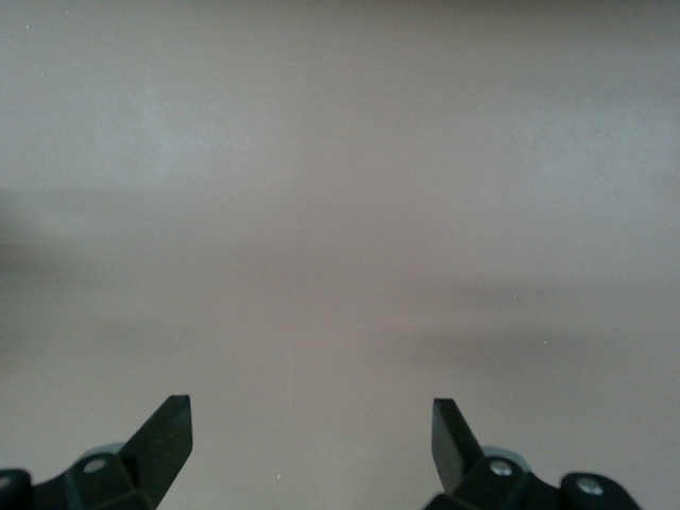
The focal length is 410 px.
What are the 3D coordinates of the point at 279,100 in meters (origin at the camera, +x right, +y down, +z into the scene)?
(-0.080, -0.199, 0.522)

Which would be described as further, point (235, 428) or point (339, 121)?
point (235, 428)

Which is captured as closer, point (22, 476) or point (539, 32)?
point (22, 476)

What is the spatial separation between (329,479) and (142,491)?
559 mm

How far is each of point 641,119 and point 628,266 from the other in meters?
0.193

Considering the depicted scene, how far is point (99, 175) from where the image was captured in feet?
1.757

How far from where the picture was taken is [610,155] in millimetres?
535

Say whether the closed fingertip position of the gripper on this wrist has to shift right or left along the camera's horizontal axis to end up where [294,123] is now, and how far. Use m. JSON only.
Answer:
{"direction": "left", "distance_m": 0.051}

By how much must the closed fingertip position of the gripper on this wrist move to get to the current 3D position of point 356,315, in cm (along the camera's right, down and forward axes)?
(3.0, 2.1, 40.3)

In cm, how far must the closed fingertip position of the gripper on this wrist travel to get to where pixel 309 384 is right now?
43.8

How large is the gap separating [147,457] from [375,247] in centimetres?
45.2

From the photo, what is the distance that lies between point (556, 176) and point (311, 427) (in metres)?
0.484

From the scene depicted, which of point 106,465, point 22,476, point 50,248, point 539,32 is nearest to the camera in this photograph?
point 106,465

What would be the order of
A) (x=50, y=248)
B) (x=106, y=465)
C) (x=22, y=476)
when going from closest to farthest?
(x=106, y=465), (x=22, y=476), (x=50, y=248)

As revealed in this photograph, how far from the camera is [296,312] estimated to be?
1.857 ft

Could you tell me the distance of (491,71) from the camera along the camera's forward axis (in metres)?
0.518

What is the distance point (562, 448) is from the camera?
60.0cm

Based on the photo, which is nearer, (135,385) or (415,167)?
(415,167)

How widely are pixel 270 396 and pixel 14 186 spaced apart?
1.456 feet

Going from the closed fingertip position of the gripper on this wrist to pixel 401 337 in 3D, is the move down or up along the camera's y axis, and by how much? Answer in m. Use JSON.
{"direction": "down", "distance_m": 0.053}

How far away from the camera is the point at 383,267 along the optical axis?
55.7 cm

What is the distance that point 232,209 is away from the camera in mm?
543

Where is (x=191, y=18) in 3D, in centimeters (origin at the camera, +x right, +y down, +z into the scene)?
(-18.8, -29.6, 50.6)

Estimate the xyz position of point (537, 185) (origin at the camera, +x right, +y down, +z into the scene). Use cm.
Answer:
(25.7, -9.4, 54.0)

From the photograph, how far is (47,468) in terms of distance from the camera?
0.601m

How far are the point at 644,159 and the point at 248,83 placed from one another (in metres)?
0.525

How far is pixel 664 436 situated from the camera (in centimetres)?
59.7
